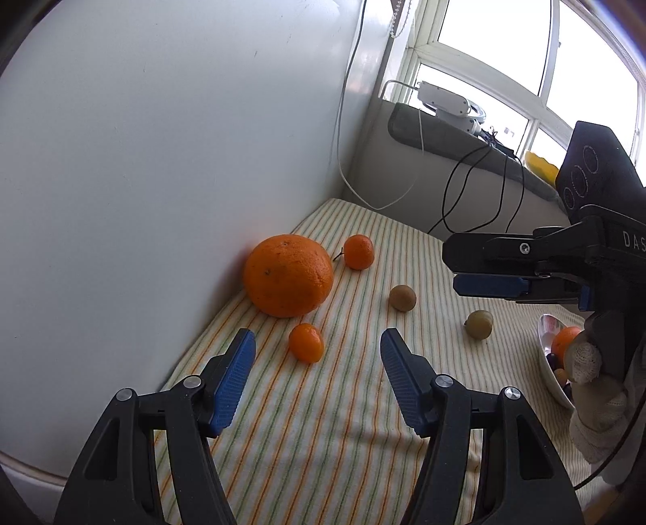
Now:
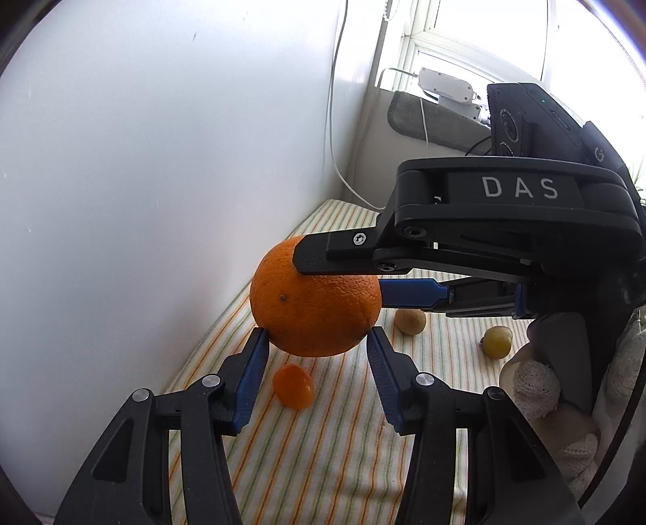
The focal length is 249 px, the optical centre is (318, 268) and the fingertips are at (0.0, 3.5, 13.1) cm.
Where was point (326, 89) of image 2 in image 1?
[338, 100]
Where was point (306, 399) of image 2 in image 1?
[318, 352]
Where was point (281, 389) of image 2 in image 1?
[298, 342]
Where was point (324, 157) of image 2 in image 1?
[330, 161]
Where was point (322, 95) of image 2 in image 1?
[333, 106]
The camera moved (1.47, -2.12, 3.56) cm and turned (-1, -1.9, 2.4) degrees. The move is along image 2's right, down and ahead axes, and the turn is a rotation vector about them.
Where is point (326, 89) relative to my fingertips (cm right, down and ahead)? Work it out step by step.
Same point in image 1: (338, 100)
Lens distortion: too large to triangulate
Depth ≈ 20.7 cm
Right of the camera ≈ 0.9 cm
Down from the camera ≈ -18.4 cm
Offset = (right, down, depth) − fingertips = (0.9, -18.4, 20.7) − (0.0, 3.5, 13.1) = (0.9, -21.9, 7.6) cm
Would the fingertips close on that exact spot? no
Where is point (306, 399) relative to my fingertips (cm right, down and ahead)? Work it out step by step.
Same point in image 1: (318, 352)
Lens distortion: too large to triangulate
Depth ≈ 13.2 cm
Right of the camera ≈ -0.7 cm
Down from the camera ≈ 7.7 cm
Offset = (right, down, depth) − fingertips = (-0.7, 7.7, 13.2) − (0.0, 3.5, 13.1) = (-0.7, 4.2, 0.1) cm
Would the fingertips close on that exact spot? no
